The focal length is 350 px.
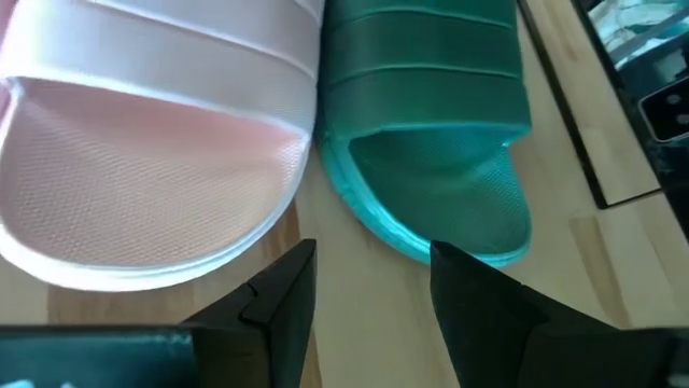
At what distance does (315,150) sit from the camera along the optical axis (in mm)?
174

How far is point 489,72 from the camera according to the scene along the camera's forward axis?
0.167 meters

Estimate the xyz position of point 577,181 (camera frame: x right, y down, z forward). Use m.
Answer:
(0.168, -0.011, 0.252)

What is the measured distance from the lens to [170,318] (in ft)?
0.413

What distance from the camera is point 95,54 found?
0.324ft

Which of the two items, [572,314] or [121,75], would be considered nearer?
[572,314]

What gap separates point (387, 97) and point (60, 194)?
118 mm

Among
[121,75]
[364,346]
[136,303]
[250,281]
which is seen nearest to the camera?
[250,281]

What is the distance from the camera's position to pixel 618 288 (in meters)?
0.228

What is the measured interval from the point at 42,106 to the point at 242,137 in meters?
0.063

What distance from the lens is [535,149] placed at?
0.246 m

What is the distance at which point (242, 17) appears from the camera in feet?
0.396

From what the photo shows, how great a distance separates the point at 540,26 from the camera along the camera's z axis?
315 mm

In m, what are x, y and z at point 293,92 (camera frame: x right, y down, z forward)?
(-0.020, -0.040, 0.131)

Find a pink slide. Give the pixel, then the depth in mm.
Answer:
[151, 140], 124 mm

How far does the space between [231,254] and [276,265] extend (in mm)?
40

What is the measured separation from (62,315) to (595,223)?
299 millimetres

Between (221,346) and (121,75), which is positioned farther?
(121,75)
